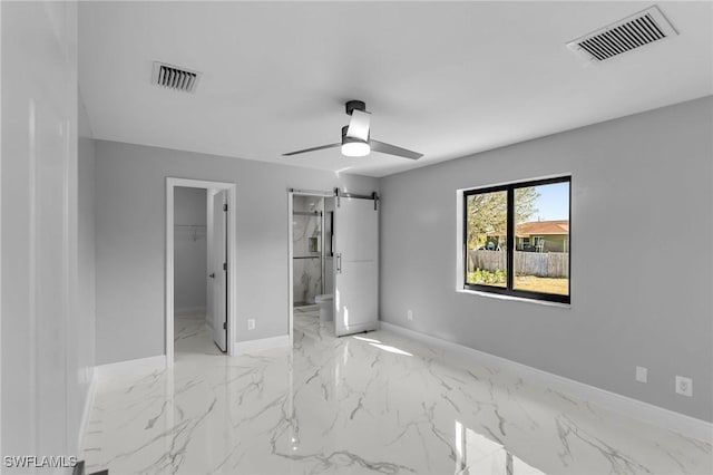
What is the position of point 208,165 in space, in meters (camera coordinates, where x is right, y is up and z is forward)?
(-1.75, 0.85, 4.36)

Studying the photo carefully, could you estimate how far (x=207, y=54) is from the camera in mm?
2062

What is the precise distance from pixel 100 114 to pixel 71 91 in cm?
265

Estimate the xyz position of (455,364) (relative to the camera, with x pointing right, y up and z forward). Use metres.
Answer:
(1.11, -1.42, 4.14)

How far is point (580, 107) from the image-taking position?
112 inches

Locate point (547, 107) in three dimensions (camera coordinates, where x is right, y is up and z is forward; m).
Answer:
(1.48, 1.01, 2.86)

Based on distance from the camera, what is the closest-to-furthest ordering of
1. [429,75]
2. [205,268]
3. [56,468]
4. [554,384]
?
[56,468] < [429,75] < [554,384] < [205,268]

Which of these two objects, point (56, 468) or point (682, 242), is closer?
point (56, 468)

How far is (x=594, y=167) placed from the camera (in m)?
3.25

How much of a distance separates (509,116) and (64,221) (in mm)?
3109

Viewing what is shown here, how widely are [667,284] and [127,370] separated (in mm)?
4999

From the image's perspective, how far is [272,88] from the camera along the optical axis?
2.52 m

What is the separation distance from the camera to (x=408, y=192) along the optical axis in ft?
17.3

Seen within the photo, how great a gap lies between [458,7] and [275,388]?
3.29m

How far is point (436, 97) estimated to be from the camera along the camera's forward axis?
265 cm

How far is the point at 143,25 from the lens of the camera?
5.86 feet

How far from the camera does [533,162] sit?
3729mm

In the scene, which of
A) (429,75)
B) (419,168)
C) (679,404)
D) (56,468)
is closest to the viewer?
(56,468)

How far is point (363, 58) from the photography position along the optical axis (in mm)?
2109

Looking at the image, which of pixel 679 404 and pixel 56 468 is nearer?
pixel 56 468

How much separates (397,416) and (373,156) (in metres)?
2.79

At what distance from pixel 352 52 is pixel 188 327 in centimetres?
509

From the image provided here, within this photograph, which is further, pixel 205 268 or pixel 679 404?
pixel 205 268
